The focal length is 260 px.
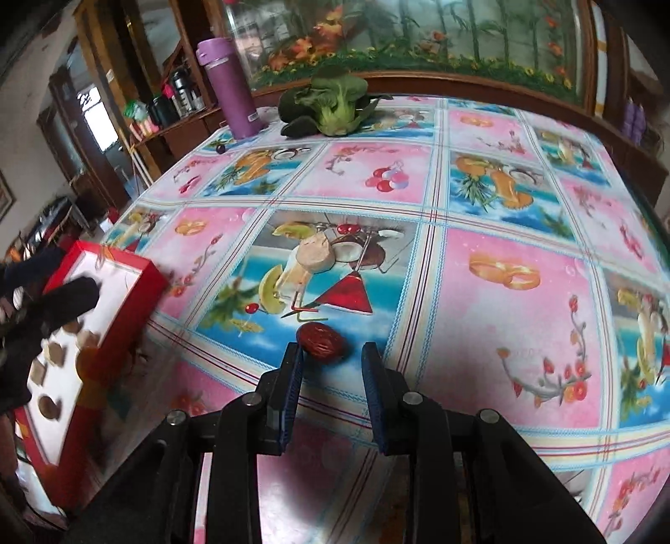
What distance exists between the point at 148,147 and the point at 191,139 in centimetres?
65.0

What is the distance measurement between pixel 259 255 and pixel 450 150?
0.782 feet

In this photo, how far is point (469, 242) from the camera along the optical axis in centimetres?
15.9

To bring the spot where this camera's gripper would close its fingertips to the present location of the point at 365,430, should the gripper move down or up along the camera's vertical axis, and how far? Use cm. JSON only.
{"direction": "down", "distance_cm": 3.2}

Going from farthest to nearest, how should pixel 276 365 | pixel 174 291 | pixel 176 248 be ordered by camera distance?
pixel 176 248 → pixel 174 291 → pixel 276 365

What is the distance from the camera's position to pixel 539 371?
0.324ft

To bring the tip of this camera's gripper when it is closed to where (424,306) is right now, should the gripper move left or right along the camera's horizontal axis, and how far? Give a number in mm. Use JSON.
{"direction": "right", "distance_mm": 51}

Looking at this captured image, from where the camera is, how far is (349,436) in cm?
10.4

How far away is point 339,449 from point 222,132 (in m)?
0.57

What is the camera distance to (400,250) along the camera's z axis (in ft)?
0.54

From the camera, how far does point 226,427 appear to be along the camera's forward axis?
0.203 ft

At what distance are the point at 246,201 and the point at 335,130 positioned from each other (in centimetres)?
15.9

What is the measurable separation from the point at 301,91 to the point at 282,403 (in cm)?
33.6

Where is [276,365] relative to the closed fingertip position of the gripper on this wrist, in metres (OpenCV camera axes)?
(-0.031, 0.009, 0.004)

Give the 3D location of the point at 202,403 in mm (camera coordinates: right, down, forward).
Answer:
(-75, 70, 124)

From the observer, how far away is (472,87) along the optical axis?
0.71 metres

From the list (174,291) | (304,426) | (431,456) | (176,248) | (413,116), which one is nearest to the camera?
(431,456)

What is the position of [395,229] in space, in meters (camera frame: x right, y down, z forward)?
(0.046, -0.038, 0.178)

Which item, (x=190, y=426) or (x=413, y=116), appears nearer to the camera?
(x=190, y=426)

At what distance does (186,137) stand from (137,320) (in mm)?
1536

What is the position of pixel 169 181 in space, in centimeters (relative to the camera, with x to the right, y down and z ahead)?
(-27.1, -16.9, 34.5)

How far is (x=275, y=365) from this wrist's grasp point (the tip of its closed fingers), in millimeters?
33

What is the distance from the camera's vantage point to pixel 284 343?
14.1cm

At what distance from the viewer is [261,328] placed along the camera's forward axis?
150 mm

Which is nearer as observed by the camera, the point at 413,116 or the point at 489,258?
the point at 489,258

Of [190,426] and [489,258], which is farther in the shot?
[489,258]

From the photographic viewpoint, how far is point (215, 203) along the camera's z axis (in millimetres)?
258
